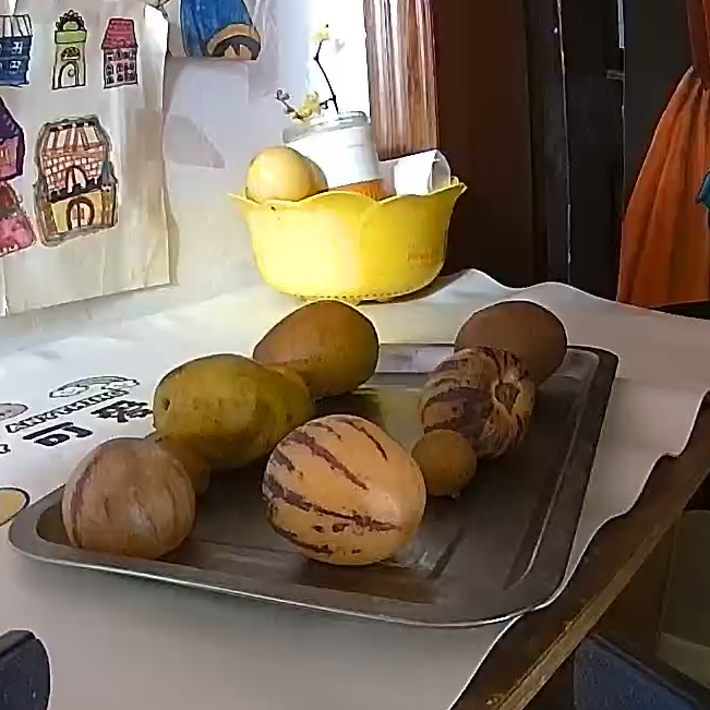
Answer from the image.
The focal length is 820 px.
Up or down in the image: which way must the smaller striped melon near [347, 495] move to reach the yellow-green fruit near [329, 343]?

up

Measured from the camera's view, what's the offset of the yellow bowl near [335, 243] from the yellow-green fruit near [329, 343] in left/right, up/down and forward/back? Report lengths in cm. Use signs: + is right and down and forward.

[0.9, -10.7, 20.7]

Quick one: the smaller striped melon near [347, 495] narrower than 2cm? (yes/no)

no

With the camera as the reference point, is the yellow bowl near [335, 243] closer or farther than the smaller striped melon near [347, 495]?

farther

